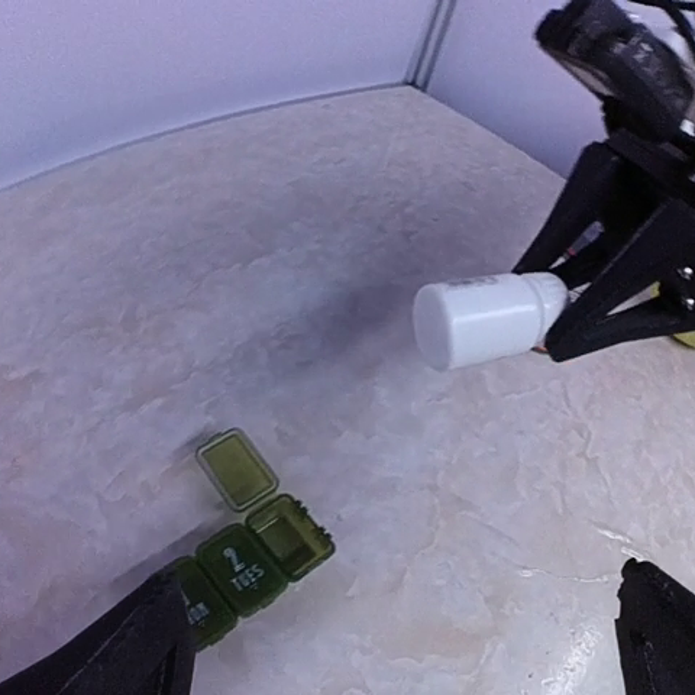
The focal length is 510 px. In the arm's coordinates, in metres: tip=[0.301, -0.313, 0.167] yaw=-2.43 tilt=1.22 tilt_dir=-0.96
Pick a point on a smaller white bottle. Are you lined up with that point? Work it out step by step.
Smaller white bottle: pixel (477, 319)
Spot straight below the gripper: (316, 678)
Gap right in the image ≈ 0.032 m
Gap up in the image ≈ 0.102 m
Image right, in the arm's axes = (cos(yaw), sin(yaw)) = (cos(-2.43), sin(-2.43)) = (-0.757, -0.653)
Image up, in the arm's axes = (-sin(yaw), cos(yaw)) = (0.653, -0.757)
Move = gap right × image right + gap up × image up = 0.032 × (-0.757, -0.653) + 0.102 × (0.653, -0.757) = (0.042, -0.098) m
Target = tip + move = (0.301, -0.313) + (0.042, -0.098) = (0.343, -0.411) m
Length of the move = √(0.042² + (-0.098)²) = 0.107 m
Lined up (within 0.02 m)? 0.107 ≥ 0.02, so no
